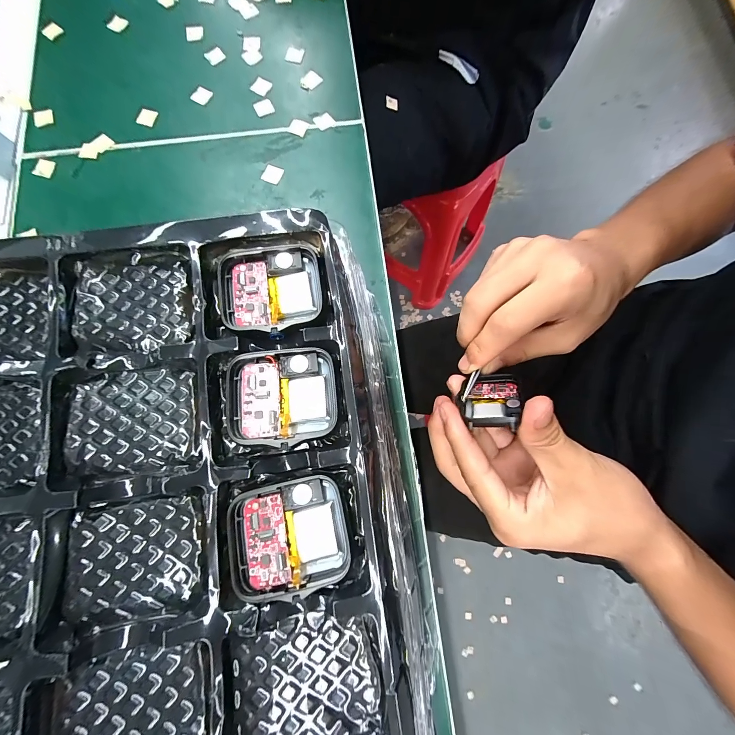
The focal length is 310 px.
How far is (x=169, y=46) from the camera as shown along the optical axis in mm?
294

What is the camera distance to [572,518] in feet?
0.571

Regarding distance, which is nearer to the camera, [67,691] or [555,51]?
[67,691]

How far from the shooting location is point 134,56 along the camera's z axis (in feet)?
0.962

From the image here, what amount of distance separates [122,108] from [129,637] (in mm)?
393

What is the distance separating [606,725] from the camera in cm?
75.8

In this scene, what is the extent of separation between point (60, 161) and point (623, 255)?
1.505 ft

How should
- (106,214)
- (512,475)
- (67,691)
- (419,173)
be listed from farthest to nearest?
(419,173) → (106,214) → (512,475) → (67,691)

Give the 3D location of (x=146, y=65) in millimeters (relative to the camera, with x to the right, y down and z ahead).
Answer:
(-207, -284, 293)

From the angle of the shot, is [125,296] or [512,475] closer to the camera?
[125,296]

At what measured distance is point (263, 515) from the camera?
0.118 meters

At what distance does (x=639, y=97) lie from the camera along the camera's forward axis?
1.216 m

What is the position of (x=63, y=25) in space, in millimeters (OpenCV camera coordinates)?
(-290, -325, 296)

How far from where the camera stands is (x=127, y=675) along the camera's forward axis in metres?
0.108

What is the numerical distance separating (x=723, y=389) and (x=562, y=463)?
0.567 feet

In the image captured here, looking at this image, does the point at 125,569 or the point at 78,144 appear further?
the point at 78,144

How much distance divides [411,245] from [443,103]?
2.046 ft

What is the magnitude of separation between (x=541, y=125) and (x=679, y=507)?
1420 millimetres

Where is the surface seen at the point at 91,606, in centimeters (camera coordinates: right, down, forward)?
(-9.7, 8.4, 10.9)

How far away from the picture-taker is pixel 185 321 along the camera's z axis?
134 mm

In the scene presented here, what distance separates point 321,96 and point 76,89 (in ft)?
0.725

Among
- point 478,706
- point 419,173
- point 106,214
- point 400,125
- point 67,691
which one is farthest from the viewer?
point 478,706

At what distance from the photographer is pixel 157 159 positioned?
0.883ft
